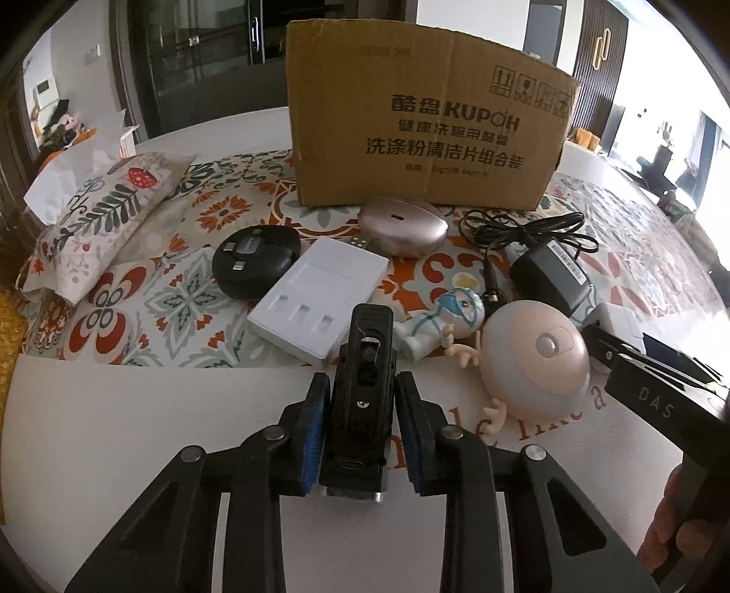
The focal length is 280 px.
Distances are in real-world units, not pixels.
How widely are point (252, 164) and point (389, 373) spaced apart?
0.975ft

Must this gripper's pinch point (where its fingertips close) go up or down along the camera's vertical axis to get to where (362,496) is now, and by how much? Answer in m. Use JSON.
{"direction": "down", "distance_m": 0.035}

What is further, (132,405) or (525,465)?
(132,405)

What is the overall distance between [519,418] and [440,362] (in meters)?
0.053

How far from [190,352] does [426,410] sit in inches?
5.19

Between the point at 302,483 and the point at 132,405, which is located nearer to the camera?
the point at 302,483

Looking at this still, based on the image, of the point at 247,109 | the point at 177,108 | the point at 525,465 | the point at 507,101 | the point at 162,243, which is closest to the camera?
the point at 525,465

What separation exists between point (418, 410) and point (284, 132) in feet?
1.403

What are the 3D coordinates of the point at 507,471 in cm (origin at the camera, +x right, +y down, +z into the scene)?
(4.2, 4.6, 6.3)

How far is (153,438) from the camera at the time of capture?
0.109 meters

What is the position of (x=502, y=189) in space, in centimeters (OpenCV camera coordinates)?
(12.4, -10.7, 21.0)

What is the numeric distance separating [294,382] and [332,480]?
0.058 m

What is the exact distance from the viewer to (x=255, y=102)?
1.594ft

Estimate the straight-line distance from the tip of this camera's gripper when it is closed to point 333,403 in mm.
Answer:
29

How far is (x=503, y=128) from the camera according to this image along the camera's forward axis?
161 millimetres

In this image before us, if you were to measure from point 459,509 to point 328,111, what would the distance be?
0.210 meters

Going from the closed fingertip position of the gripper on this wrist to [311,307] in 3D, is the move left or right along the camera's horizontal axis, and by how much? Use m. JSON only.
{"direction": "left", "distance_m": 0.026}

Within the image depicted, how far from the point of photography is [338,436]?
0.095 meters

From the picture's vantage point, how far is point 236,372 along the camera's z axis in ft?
0.447

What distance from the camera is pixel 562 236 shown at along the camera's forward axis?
0.176 m

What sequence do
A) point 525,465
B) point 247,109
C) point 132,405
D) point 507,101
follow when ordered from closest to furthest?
point 525,465 < point 132,405 < point 507,101 < point 247,109

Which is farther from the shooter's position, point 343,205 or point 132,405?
point 343,205

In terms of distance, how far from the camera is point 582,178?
14.11 inches

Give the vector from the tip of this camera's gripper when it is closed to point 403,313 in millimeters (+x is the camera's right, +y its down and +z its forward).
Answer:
(24, -33, 32)

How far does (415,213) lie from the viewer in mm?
174

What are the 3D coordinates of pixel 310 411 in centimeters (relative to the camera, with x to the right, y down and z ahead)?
(-1.8, 3.5, 9.1)

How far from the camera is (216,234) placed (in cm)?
20.2
